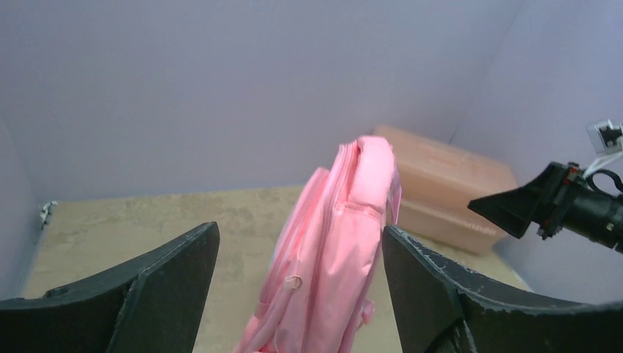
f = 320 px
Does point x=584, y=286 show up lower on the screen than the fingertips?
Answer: Yes.
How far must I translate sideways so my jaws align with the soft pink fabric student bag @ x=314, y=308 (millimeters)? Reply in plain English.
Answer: The left/right displacement of the soft pink fabric student bag relative to the tool tip is 7 millimetres to the right.
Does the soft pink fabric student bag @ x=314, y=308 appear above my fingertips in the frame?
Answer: No.
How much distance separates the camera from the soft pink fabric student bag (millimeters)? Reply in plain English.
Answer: From the viewpoint of this photo, the soft pink fabric student bag is 314 millimetres away.
